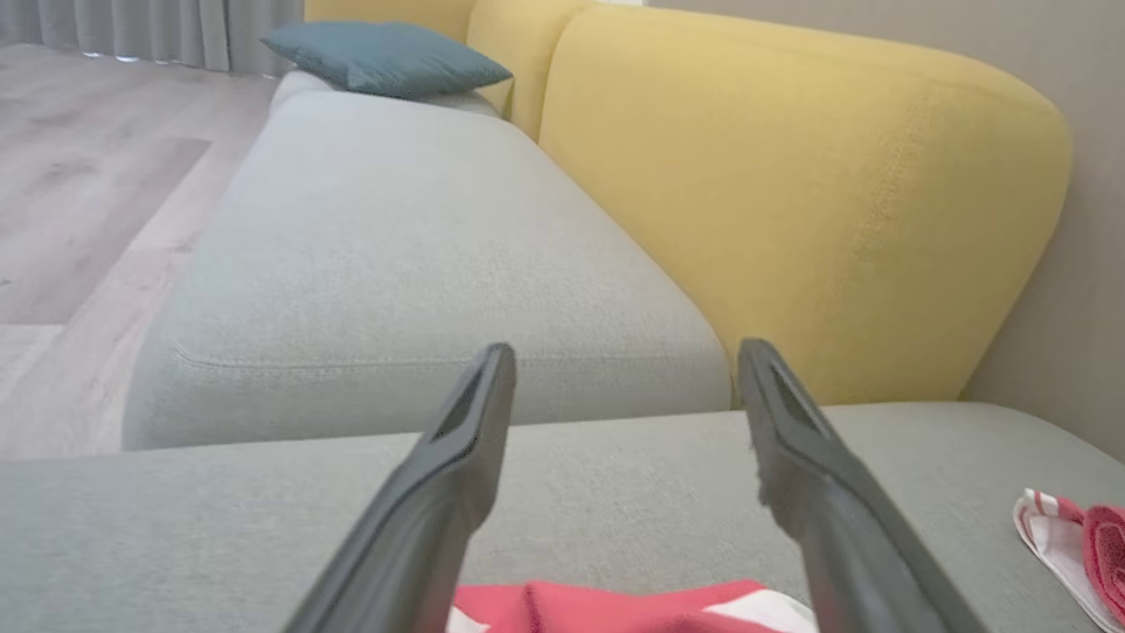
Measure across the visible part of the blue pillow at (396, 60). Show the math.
True size ~ 50.7 cm
Edges: (290, 60), (491, 60)
Apparent size = 491 - 290 = 201 px
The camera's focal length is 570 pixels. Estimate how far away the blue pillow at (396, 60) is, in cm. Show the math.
Depth = focal length * true size / apparent size = 570 * 50.7 / 201 = 143.8 cm
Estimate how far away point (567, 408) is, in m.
0.54
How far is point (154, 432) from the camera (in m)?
0.42
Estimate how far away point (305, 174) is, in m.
0.73
